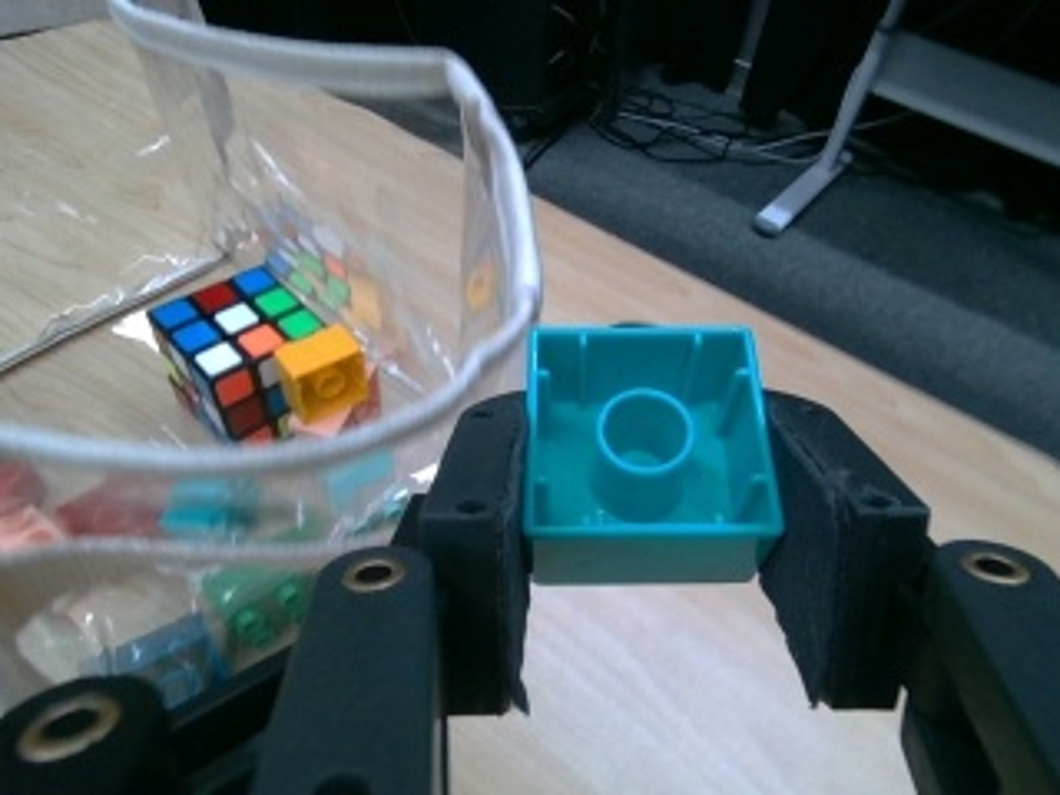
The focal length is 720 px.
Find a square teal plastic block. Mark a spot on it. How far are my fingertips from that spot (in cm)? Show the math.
Where the fingertips would meet: at (638, 440), depth ≈ 11.2 cm
Square teal plastic block: at (654, 508), depth ≈ 9.4 cm
Ahead = object depth - fingertip depth = 9.4 - 11.2 = -1.8 cm
Right of the fingertips ≈ 0.1 cm
Down from the fingertips ≈ 0.8 cm
Straight-line distance = √(ahead² + right² + down²) = √((-1.8)² + 0.1² + 0.8²) = 2.0 cm
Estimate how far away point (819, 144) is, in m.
1.98
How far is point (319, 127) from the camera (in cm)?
53.6
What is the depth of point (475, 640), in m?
0.07
